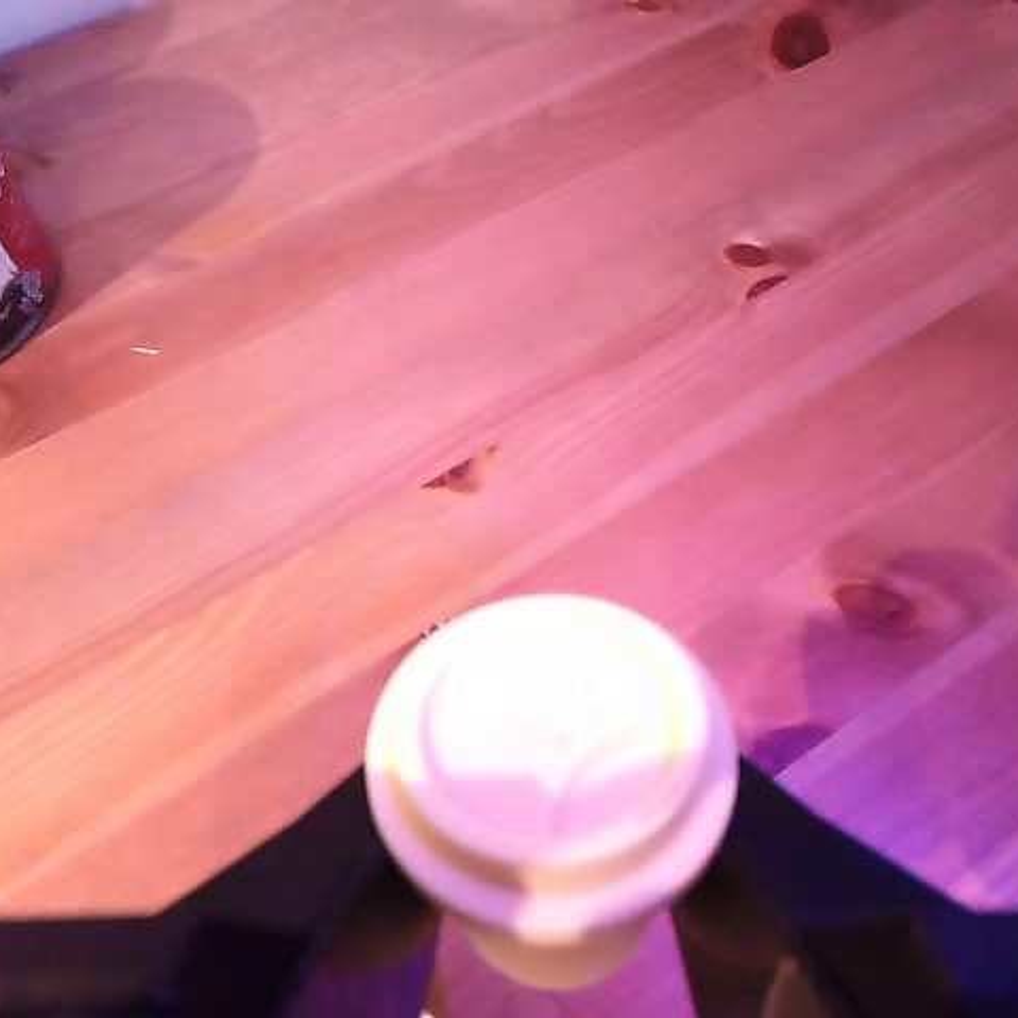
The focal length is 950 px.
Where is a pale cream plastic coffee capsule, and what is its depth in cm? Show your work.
Position in the image: (550, 775)
Opposite edges: (424, 892), (689, 651)
Size in pixels = sqrt((689 - 424)^2 + (892 - 651)^2) = 358 px
Actual size: about 3.2 cm
Distance = focal length * actual size / size in pixels = 950 * 3.2 / 358 = 8.5 cm
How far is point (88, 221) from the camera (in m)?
0.398
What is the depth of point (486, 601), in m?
0.294
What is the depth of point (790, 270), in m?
0.363
